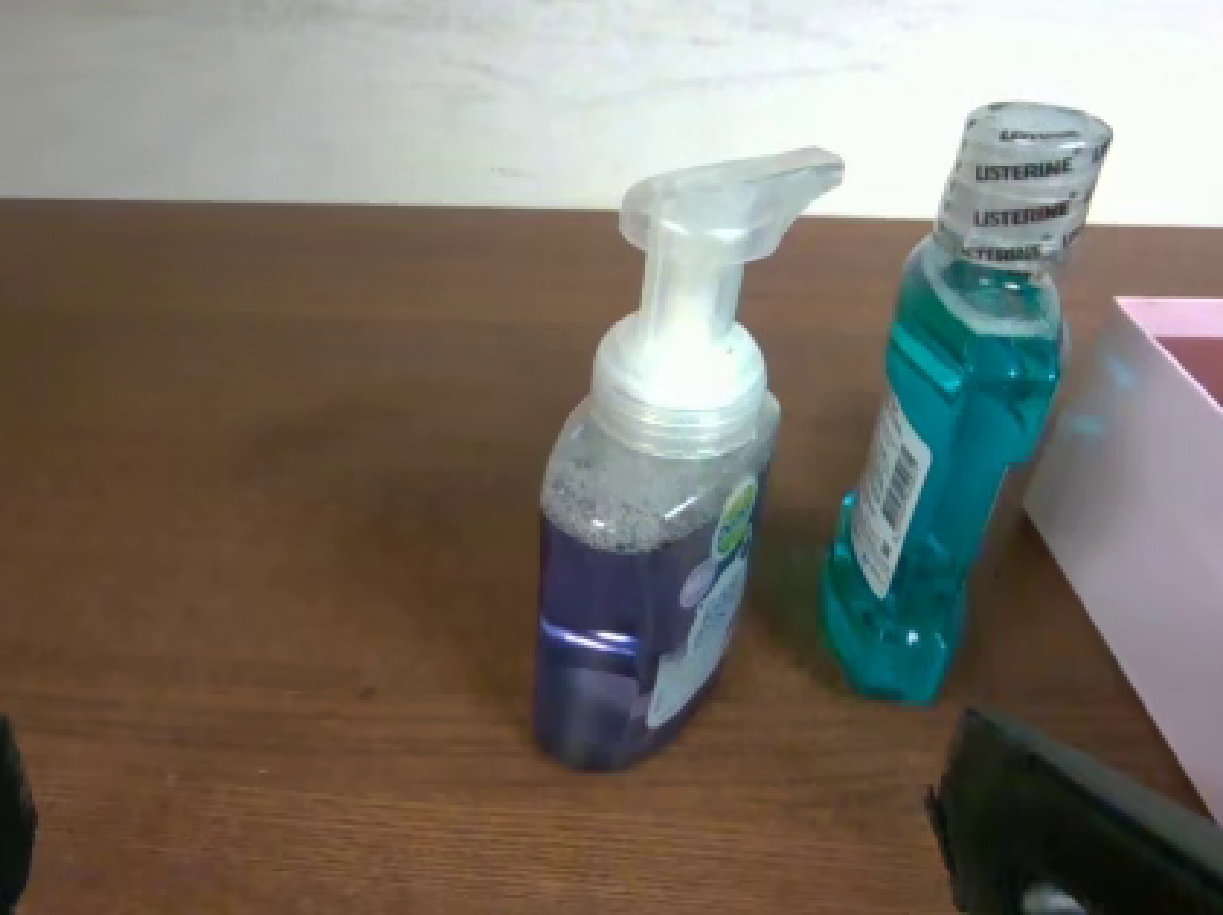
How far does the teal bottle extend at its longest? Answer in a sentence.
Answer:
The actual length of the teal bottle is close to 0.173 meters.
how far away is the teal bottle from the camera in this shot
Answer in a sentence.
Answer:
Seen from the camera, the teal bottle lies at a depth of 0.233 meters.
